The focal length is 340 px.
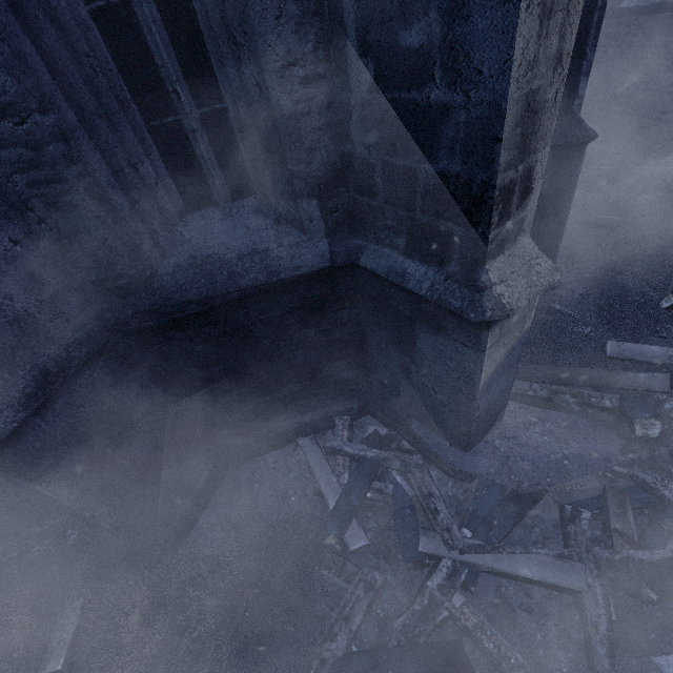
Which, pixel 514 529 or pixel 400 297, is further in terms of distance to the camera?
pixel 514 529

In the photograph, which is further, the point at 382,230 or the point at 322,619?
the point at 322,619

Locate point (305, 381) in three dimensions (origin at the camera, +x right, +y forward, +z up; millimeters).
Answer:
(-354, 3842, -510)

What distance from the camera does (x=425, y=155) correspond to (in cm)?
199

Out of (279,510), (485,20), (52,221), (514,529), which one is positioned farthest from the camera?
(279,510)

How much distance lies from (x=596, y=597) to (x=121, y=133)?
491 centimetres

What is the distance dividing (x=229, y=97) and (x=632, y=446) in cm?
469

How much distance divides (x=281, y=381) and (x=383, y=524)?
1.80 metres

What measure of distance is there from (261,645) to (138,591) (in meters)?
1.34

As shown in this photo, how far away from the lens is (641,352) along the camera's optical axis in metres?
3.88

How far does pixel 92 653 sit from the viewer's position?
3006mm

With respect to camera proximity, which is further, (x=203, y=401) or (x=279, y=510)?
(x=279, y=510)

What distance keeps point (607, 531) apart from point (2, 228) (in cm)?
512

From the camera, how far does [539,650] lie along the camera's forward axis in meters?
2.59

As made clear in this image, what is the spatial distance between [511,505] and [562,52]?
3406 millimetres

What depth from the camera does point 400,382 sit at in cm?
354

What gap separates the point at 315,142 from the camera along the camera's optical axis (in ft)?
7.98

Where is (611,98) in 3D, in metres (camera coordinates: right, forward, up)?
(8.66, 10.59, 7.50)

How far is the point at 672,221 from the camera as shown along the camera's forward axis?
6184mm

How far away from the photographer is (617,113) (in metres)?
10.5

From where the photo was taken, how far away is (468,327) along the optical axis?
229cm

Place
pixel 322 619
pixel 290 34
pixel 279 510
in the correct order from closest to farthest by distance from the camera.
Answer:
pixel 290 34, pixel 322 619, pixel 279 510

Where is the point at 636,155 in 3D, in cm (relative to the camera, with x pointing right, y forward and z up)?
(751, 842, 454)
